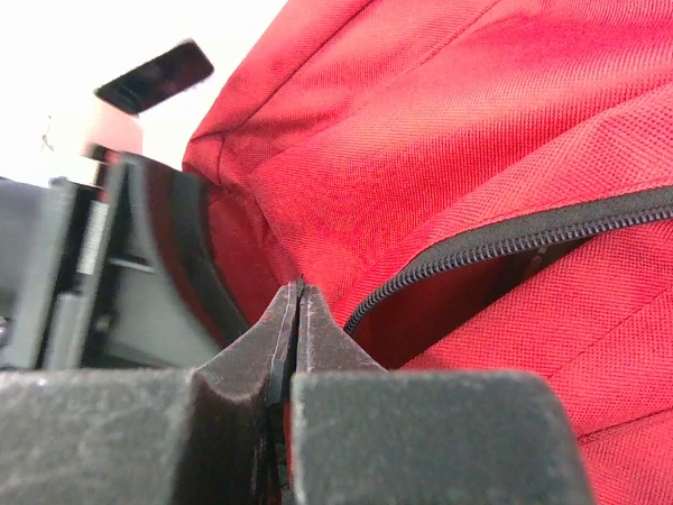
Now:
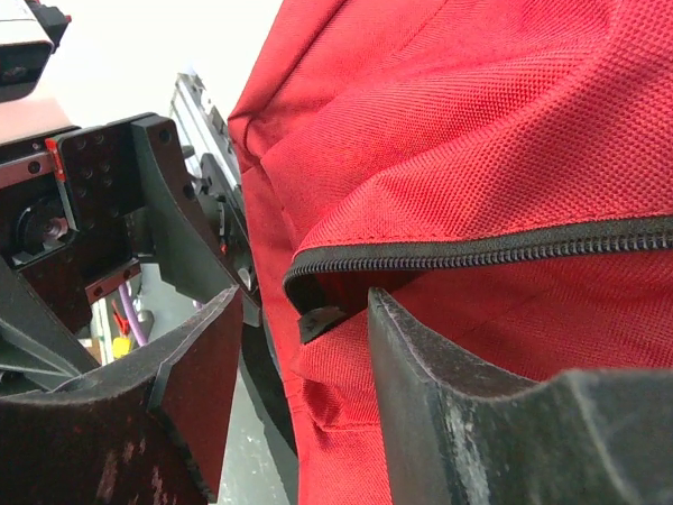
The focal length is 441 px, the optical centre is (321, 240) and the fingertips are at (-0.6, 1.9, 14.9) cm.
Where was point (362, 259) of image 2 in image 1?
[587, 223]
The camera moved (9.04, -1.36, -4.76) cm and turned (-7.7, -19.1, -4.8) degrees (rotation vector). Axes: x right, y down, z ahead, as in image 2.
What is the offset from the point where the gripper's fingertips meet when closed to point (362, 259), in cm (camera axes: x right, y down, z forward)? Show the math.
Same point in image 1: (587, 223)
Lens distortion: small
Corrected for the turn = (587, 223) rotated by (7.7, 19.1, 4.8) degrees = (860, 184)
Parallax in x = 860 − 362 = 498 px
Pixels from centre = 860 − 321 = 539 px
Depth = (focal length × move right − pixels from centre × move ahead) / parallax = (441 × 9.04 − 539 × (-4.76)) / 498 = (3986.64 − (-2565.64)) / 498 = 6552.28 / 498 = 13.2 cm
Right of the camera = (x − centre x) × depth / focal length = (362 − 321) × 13.2 / 441 = 1.2 cm
Down from the camera = (y − centre y) × depth / focal length = (259 − 240) × 13.2 / 441 = 0.6 cm
From the fingertips = (right, down, depth) − fingertips = (1.2, 0.6, 13.2) − (-0.6, 1.9, 14.9) = (1.8, -1.3, -1.7) cm
Between the fingers? no
